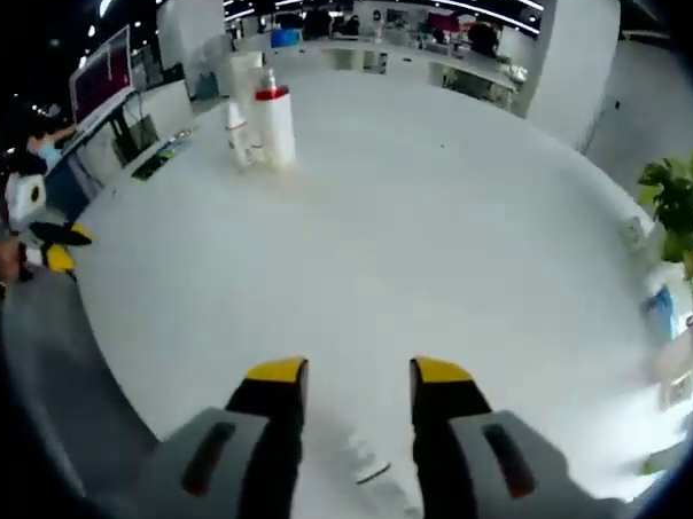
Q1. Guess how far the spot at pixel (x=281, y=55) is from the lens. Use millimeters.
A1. 2007 mm

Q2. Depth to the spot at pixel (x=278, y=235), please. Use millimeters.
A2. 265 mm

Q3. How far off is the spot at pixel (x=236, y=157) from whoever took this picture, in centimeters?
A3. 31.8 cm

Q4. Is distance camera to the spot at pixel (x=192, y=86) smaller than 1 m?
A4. no

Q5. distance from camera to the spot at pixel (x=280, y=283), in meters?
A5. 0.231 m

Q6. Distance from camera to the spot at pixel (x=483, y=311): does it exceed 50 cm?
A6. no

